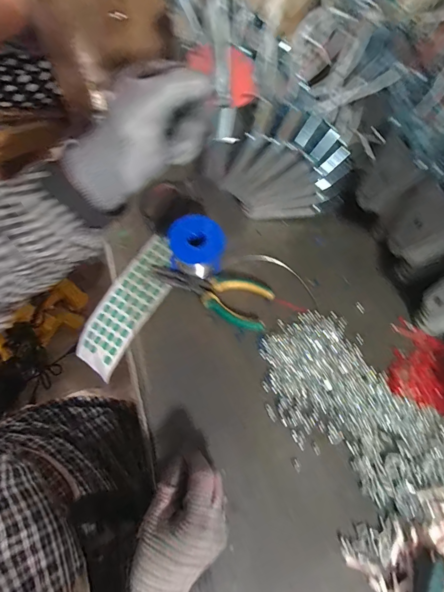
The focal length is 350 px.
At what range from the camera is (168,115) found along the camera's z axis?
0.269m

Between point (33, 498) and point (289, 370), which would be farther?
point (289, 370)

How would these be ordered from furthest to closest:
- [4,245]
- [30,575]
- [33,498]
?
[4,245] → [33,498] → [30,575]

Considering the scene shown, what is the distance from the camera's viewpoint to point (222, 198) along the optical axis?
501 millimetres

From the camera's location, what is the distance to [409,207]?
38.3 centimetres

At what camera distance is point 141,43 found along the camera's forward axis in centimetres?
42.8

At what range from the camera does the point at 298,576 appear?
1.180 ft

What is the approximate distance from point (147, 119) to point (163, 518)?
33.9 centimetres

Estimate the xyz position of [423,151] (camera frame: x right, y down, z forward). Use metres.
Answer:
(0.201, -0.144, 0.350)

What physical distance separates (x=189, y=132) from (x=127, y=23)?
231mm

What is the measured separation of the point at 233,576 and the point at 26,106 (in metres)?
1.016

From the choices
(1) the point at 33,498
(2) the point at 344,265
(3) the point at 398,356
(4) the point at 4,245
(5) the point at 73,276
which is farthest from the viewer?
(5) the point at 73,276

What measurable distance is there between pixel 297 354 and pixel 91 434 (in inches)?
12.90

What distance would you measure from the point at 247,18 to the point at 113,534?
0.572m

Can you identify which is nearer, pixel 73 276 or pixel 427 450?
pixel 427 450

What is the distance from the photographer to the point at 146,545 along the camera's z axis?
0.310 m

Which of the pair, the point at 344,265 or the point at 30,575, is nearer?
the point at 30,575

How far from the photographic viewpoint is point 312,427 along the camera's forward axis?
0.407 m

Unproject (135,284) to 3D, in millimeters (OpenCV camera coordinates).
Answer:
(-113, -15, 459)

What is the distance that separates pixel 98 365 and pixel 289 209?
0.327 m

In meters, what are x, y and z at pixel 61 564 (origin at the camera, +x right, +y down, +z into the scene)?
(-0.117, 0.196, 0.257)

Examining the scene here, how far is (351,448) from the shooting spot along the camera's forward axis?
1.330 ft

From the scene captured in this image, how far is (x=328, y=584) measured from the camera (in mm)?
359
